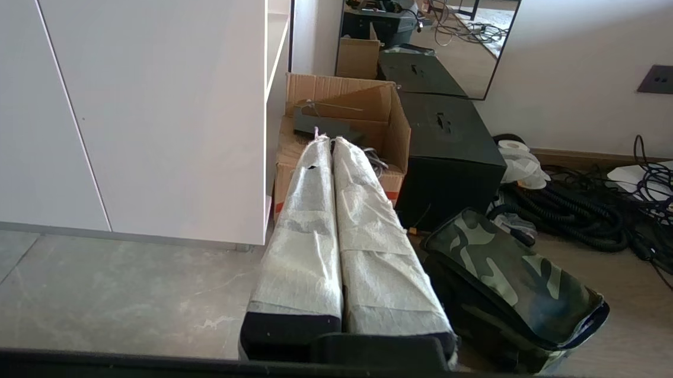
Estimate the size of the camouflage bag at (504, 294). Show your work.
Actual size ≈ 23.4 cm
Opposite edges: (471, 345), (533, 252)
Size in pixels = sqrt((533 - 471)^2 + (345 - 252)^2) = 112 px
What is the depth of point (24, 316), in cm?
80.7
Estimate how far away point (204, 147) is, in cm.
71.1
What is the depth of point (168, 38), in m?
0.586
